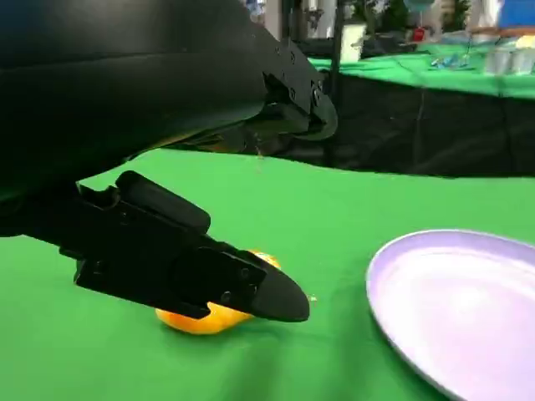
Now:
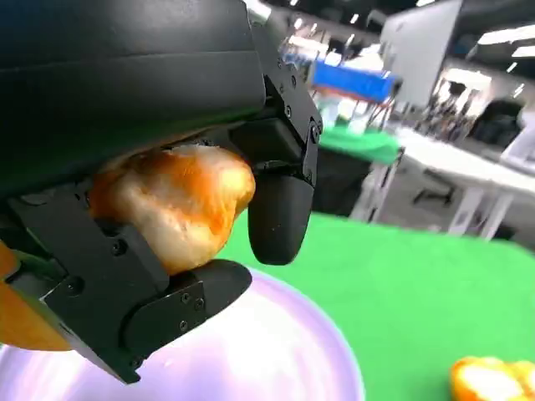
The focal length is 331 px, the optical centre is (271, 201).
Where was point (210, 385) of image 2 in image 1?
[503, 329]
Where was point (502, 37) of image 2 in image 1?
out of view
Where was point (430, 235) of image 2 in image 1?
out of view
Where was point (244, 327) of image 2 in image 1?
[511, 287]
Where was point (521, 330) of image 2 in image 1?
out of view
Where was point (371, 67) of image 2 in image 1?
out of view
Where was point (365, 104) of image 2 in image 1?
out of view
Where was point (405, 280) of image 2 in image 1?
out of view
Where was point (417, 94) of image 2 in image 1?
out of view
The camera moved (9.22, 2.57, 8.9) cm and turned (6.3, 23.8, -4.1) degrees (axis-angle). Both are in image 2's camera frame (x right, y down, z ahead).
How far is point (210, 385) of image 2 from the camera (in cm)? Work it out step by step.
Match in image 1: (503, 329)
Lens distortion: small
With the camera's turn undone = (503, 329) rotated by (-6.3, -23.8, 4.1) degrees = (333, 357)
Disparity in x = 333 - 210 = 123 px
Pixels from centre = 333 - 271 = 62 px
Depth = (focal length * move right - pixels from centre * move ahead) / disparity = (331 * 9.22 - 62 * 8.9) / 123 = (3051.82 - 551.8) / 123 = 2500.02 / 123 = 20.3 cm
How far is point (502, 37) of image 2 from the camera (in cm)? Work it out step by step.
Match in image 1: out of view, so can't triangulate
Estimated depth: about 384.5 cm
